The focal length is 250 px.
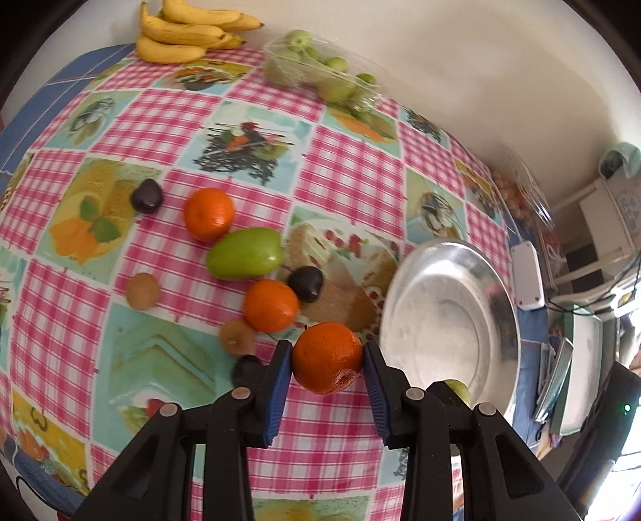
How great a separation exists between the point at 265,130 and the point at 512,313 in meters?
0.381

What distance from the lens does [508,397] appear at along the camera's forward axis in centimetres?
22.0

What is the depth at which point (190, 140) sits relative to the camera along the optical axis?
0.194 m

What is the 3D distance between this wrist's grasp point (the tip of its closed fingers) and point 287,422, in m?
0.082

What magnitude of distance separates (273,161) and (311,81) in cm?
15.0

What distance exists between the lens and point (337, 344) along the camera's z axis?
10.9cm

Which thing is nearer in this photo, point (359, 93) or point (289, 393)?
point (289, 393)

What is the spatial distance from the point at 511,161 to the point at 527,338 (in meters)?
0.356

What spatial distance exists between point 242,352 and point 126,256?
12.4cm

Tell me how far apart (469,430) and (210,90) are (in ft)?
1.274

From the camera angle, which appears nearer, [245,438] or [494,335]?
[245,438]

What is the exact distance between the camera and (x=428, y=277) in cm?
25.0

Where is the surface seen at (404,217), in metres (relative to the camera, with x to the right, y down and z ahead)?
(0.091, -0.074, 0.266)

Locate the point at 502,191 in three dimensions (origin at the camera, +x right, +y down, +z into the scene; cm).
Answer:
(37.7, -19.3, 39.7)

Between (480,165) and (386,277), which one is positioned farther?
(480,165)

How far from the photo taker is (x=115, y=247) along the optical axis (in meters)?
0.146

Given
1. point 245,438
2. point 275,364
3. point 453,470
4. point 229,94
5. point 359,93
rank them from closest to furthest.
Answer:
point 245,438
point 275,364
point 453,470
point 229,94
point 359,93

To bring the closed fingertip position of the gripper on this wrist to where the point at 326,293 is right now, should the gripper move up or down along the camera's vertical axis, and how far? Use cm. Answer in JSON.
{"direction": "up", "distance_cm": 2.5}

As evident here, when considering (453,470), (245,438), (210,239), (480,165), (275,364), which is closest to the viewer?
(245,438)

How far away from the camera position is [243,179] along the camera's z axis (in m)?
0.205

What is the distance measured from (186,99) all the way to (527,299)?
22.79 inches

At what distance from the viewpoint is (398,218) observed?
262 mm

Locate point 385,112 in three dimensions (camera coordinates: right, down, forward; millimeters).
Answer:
(102, -287, 335)

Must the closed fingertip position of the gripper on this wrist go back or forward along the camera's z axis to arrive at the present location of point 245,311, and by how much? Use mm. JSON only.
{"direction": "forward", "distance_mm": 25}

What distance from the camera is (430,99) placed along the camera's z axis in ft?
1.130

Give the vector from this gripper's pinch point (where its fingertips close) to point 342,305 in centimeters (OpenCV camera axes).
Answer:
(1.5, -1.6, 7.7)

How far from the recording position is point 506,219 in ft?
1.279
